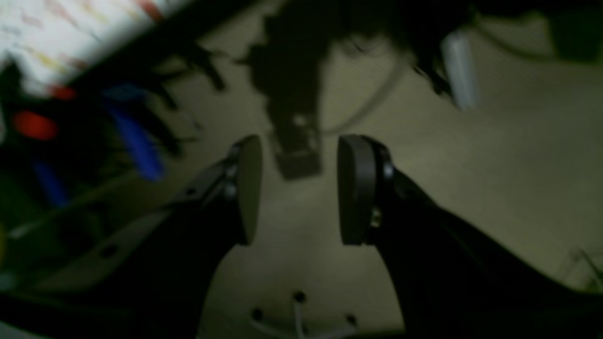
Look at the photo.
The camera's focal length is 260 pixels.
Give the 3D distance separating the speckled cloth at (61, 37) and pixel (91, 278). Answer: Looks like 22.1cm.
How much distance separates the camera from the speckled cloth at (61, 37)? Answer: I'd say 18.0cm.
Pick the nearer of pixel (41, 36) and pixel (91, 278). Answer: Pixel (91, 278) sits closer.
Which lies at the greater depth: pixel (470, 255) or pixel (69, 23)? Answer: I think pixel (69, 23).
